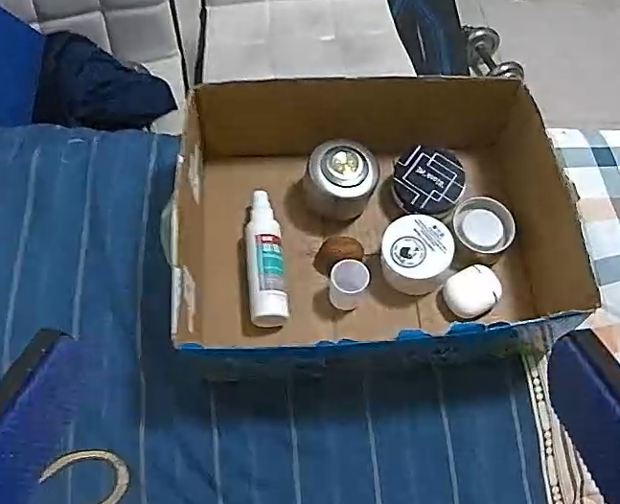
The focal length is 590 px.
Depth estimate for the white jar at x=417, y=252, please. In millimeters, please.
518 mm
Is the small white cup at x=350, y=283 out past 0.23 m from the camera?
yes
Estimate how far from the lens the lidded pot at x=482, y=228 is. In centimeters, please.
54.2 cm
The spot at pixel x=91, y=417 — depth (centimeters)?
47.3 cm
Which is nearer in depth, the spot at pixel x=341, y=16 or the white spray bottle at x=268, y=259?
the white spray bottle at x=268, y=259
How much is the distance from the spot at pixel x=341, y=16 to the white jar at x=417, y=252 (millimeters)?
789 mm
